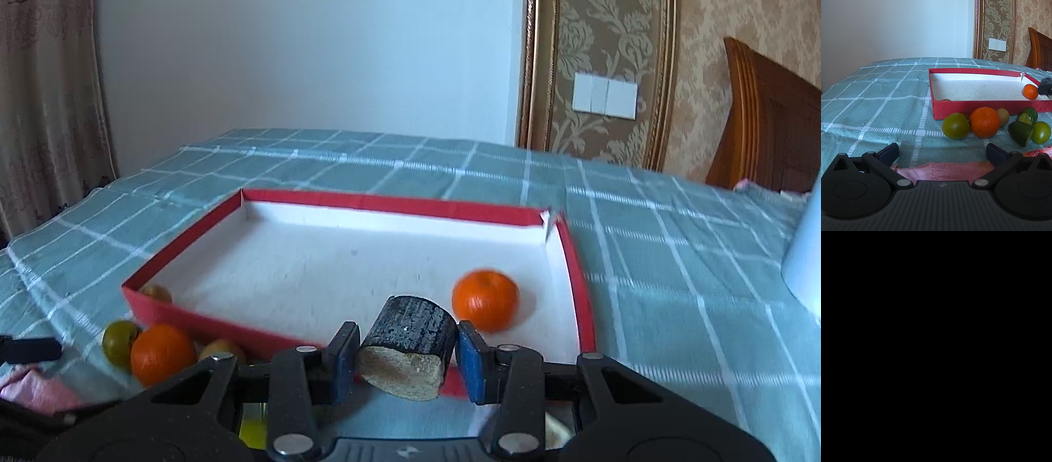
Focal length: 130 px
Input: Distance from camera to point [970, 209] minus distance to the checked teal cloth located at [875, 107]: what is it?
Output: -201 mm
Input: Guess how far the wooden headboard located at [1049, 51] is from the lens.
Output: 891 mm
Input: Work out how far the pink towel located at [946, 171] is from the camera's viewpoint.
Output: 117 mm
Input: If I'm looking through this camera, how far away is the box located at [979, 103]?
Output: 189 mm
